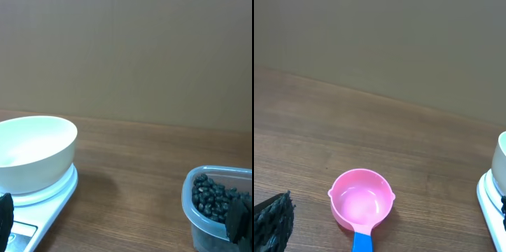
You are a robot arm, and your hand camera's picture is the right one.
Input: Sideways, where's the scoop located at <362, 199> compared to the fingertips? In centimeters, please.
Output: It comes to 5.4 centimeters to the left.
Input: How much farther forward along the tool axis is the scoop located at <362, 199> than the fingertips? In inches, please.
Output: Estimated 6.1 inches.
